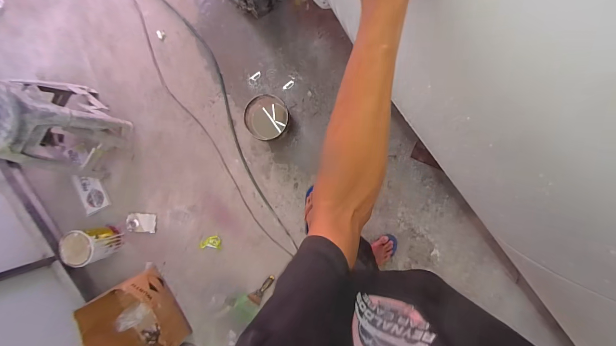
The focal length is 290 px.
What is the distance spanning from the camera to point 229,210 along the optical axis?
1527 mm

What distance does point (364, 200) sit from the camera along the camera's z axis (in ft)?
1.170

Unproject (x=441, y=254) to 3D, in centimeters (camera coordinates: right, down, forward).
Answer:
(66.3, 40.5, 142.1)

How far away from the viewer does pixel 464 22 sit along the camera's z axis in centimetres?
30.4

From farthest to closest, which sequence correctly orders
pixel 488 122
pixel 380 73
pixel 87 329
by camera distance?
1. pixel 87 329
2. pixel 488 122
3. pixel 380 73

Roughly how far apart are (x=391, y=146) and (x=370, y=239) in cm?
46.9

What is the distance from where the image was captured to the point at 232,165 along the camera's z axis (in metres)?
1.529

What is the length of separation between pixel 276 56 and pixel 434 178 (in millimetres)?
1016

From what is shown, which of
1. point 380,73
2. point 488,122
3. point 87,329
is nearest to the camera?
point 380,73

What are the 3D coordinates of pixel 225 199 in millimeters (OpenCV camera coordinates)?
(-439, 143, 1532)

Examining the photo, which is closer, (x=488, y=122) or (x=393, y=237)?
(x=488, y=122)

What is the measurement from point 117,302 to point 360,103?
1.709m

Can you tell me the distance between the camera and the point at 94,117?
1.338 meters

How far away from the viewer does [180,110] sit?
158.5 centimetres

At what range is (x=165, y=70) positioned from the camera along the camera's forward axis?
1.583m

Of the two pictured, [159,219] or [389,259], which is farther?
[159,219]

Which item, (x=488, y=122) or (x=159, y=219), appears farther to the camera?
(x=159, y=219)

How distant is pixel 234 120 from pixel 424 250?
3.867 ft

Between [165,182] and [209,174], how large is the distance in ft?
0.809

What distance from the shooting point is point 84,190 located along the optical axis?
1592mm

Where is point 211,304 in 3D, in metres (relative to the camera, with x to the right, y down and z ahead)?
(-0.509, 0.694, 1.509)

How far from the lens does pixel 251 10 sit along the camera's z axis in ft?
3.791

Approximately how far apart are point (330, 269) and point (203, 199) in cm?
138.3
